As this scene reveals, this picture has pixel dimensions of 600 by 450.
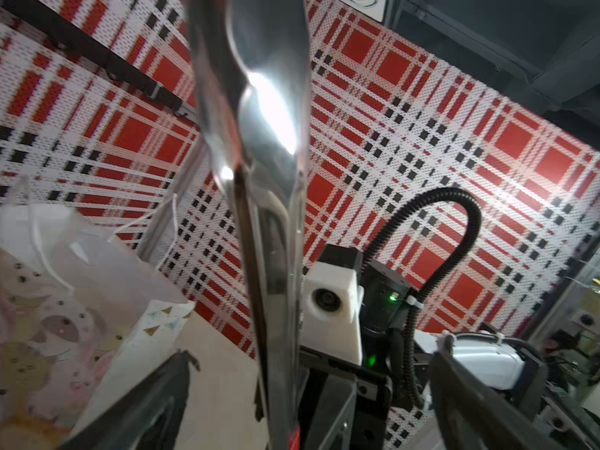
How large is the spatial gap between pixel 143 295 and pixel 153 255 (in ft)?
2.00

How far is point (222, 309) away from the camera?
0.80 m

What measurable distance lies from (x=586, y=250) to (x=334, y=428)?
0.83m

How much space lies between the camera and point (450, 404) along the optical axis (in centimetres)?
7.8

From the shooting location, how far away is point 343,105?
2.333ft

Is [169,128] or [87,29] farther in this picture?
[169,128]

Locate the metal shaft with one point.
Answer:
(267, 233)

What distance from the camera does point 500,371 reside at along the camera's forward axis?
0.34 m

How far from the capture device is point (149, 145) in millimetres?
639

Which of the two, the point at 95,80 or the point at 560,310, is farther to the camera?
the point at 560,310

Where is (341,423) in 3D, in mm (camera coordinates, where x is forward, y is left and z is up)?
(155, -26, -114)

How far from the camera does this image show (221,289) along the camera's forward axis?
2.615 ft

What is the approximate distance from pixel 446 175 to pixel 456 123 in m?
0.13

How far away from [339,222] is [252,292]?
2.175ft

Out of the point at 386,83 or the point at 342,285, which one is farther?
the point at 386,83

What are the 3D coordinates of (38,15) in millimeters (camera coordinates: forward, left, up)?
(327, 326, 244)

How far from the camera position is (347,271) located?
16.4cm

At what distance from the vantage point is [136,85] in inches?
18.88
